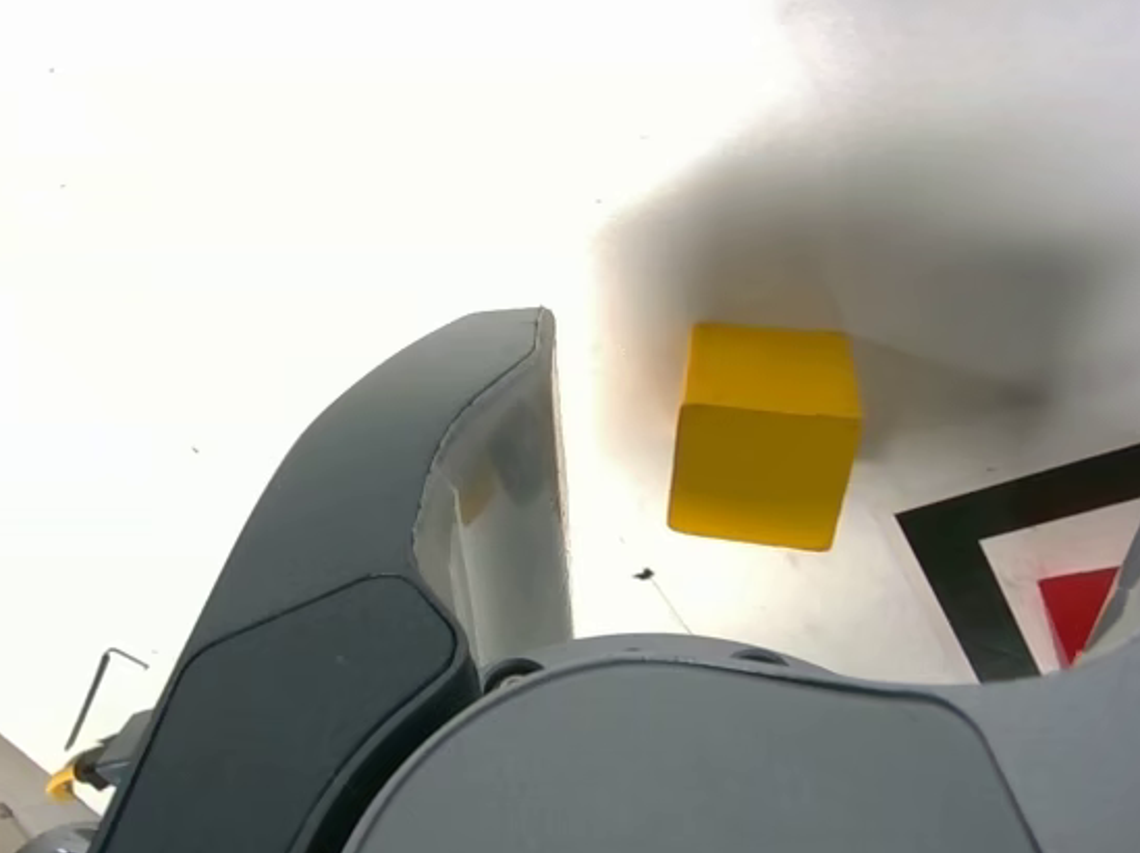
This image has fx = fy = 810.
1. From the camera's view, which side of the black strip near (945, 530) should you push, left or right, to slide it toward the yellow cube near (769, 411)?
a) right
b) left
a
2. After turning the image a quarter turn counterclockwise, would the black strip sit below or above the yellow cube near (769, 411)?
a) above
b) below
a
